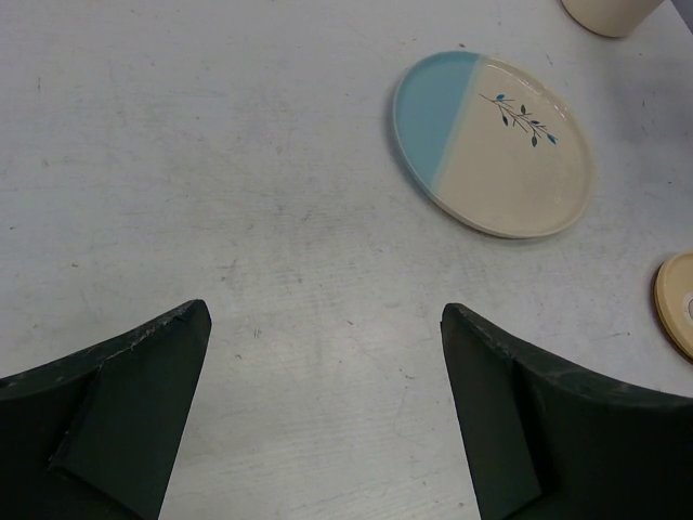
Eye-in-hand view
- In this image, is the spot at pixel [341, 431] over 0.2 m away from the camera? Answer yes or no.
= Yes.
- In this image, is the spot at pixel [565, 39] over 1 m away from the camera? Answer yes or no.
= No.
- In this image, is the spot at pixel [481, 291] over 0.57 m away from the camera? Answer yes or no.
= No.
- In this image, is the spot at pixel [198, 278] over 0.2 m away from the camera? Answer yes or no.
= Yes.
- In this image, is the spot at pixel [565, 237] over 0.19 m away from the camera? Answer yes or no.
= Yes.
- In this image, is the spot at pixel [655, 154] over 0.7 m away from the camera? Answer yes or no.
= No.
